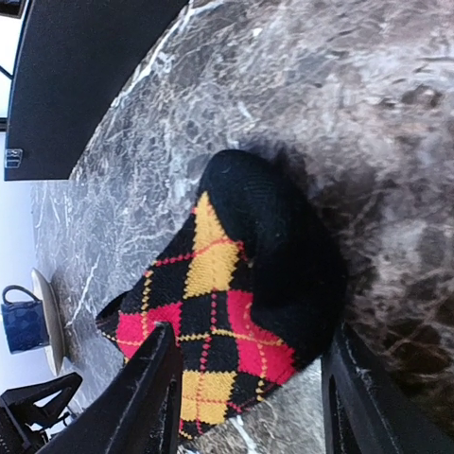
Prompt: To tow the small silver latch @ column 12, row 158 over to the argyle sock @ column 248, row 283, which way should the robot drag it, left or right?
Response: right

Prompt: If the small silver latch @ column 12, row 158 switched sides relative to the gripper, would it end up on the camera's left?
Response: no

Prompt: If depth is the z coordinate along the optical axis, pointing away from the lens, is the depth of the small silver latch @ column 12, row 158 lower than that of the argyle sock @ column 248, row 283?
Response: no

